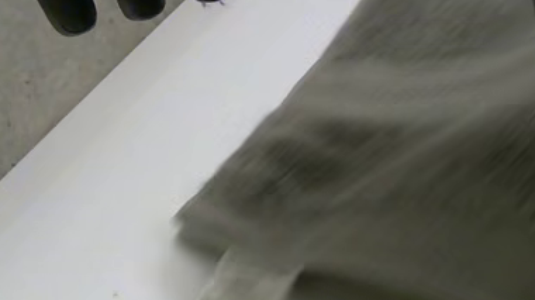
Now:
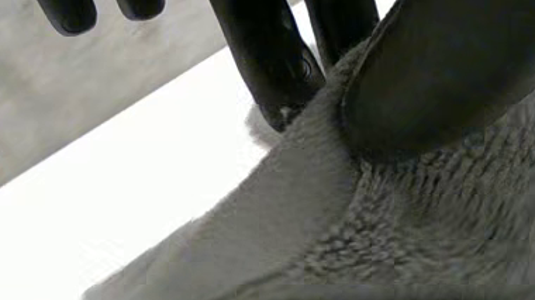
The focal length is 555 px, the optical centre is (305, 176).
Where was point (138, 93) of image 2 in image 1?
out of view
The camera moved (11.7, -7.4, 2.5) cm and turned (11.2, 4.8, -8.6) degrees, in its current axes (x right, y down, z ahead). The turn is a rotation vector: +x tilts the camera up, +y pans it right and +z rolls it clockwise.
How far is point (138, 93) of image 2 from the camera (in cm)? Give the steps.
Same point in image 1: out of view, so can't triangulate
Depth: about 69.2 cm
